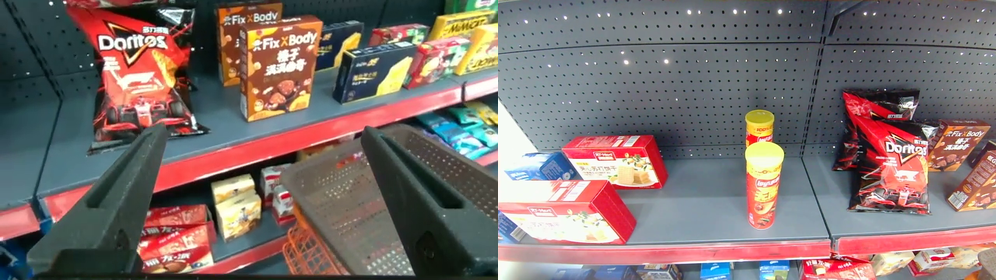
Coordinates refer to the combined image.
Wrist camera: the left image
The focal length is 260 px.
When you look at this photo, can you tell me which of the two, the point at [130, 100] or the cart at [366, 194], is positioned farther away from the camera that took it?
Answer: The cart at [366, 194], I'd say.
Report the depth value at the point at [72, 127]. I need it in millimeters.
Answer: I'd estimate 479 millimeters.
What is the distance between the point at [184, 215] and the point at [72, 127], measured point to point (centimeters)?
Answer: roughly 33.8 centimeters
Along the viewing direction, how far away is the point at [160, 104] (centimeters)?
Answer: Around 40.1 centimeters.
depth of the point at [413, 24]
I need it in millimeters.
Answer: The camera is 638 millimeters from the point at [413, 24].
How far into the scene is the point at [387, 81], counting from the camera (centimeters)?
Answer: The depth is 53.6 centimeters.
